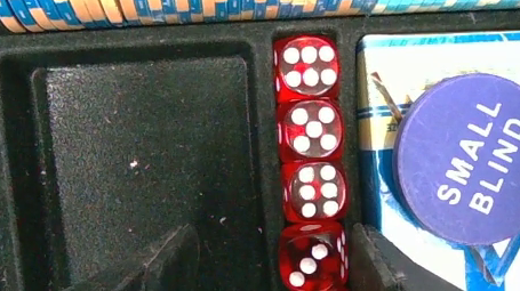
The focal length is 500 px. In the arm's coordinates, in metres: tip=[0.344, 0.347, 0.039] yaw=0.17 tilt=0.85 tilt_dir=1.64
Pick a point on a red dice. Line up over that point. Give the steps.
Red dice: pixel (304, 53)
Spot straight below the gripper: (270, 235)
Error right in the picture ≈ 0.009 m
Error up in the picture ≈ 0.052 m
Picture right, in the arm's axes = (cos(yaw), sin(yaw)) = (cos(0.17), sin(0.17)) = (0.986, 0.169)
Picture up, in the arm's axes = (-sin(yaw), cos(yaw)) = (-0.169, 0.986)
Move = error right × picture right + error up × picture up = 0.009 × (0.986, 0.169) + 0.052 × (-0.169, 0.986) = (0.000, 0.053) m
New position = tip + move = (0.344, 0.347) + (0.000, 0.053) = (0.344, 0.400) m
Distance to move = √(0.000² + 0.053²) = 0.053 m
Already lined up (within 0.02 m)? 0.053 ≥ 0.02, so no
